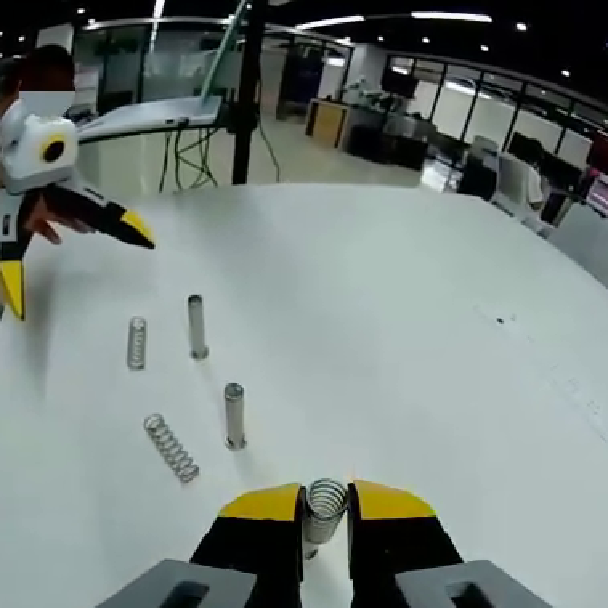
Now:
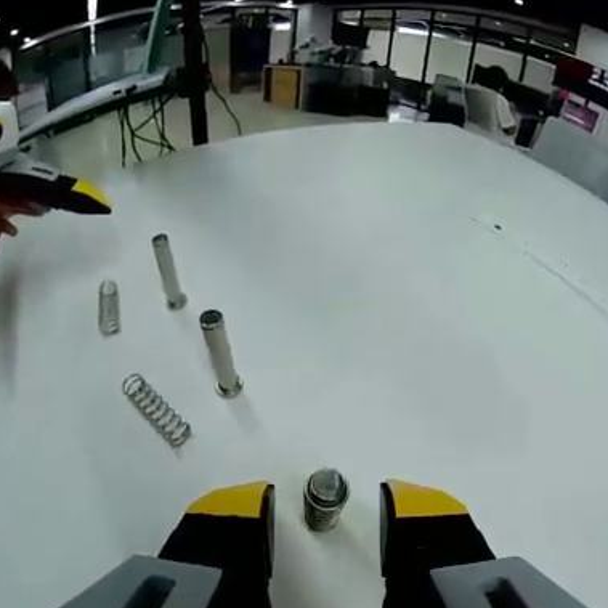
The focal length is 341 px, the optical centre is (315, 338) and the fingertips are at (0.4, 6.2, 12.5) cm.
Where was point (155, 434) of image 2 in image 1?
[167, 468]
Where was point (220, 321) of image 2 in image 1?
[240, 395]
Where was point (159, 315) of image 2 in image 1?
[182, 361]
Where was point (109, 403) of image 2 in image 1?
[128, 434]
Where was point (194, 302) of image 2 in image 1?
[213, 355]
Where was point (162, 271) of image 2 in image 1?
[192, 324]
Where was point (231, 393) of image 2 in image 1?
[237, 447]
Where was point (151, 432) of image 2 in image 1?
[164, 465]
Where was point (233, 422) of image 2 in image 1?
[236, 471]
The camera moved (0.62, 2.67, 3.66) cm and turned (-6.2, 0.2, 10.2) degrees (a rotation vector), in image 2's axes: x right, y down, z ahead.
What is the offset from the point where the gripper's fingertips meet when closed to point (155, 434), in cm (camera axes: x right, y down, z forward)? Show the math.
Match in image 1: (167, 468)
Lens distortion: large, but it mostly cancels out here
Without the rotation = (167, 468) rotated by (6.2, -0.2, -10.2) degrees = (192, 451)
Parallax in x = 192 − 155 = 37 px
Pixels from centre = 192 − 315 = -123 px
Depth = (focal length × move right − pixels from centre × move ahead) / parallax = (341 × 0.62 − (-123) × 3.66) / 37 = (211.42 − (-450.18)) / 37 = 661.6 / 37 = 17.9 cm
Right of the camera ≈ -9.4 cm
Down from the camera ≈ 5.7 cm
From the fingertips = (right, down, depth) − fingertips = (-9.4, 5.7, 17.9) − (0.4, 6.2, 12.5) = (-9.8, -0.5, 5.4) cm
Would the fingertips close on that exact spot? no
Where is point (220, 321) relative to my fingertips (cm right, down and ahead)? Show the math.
Match in image 1: (240, 395)
Lens distortion: small
Without the rotation = (240, 395) rotated by (6.2, -0.2, -10.2) degrees = (248, 370)
Parallax in y = 370 − 321 = 49 px
Pixels from centre = 370 − 338 = 32 px
Depth = (focal length × move down − pixels from centre × move ahead) / parallax = (341 × 2.67 − 32 × 3.66) / 49 = (910.47 − 117.12) / 49 = 793.35 / 49 = 16.2 cm
Right of the camera ≈ -4.7 cm
Down from the camera ≈ -0.8 cm
From the fingertips = (right, down, depth) − fingertips = (-4.7, -0.8, 16.2) − (0.4, 6.2, 12.5) = (-5.1, -7.0, 3.7) cm
Would the fingertips close on that exact spot? no
